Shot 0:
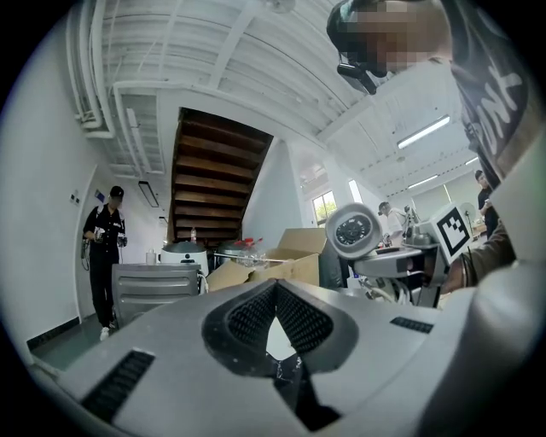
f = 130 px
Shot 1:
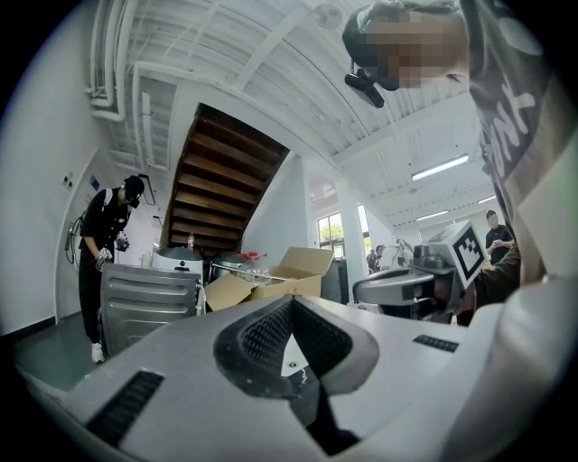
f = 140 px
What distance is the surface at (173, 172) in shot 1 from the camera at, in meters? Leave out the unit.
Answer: 1.78
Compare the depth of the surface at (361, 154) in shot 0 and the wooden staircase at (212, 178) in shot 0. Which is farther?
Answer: surface at (361, 154) in shot 0
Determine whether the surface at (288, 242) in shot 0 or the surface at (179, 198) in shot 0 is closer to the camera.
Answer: surface at (288, 242) in shot 0
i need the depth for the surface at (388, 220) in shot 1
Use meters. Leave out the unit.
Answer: 4.67
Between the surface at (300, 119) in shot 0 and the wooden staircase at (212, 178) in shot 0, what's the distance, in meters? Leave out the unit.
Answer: 1.61
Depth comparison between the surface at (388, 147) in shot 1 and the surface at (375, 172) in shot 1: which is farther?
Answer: surface at (375, 172) in shot 1
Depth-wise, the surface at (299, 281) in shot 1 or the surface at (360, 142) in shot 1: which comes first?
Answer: surface at (299, 281) in shot 1
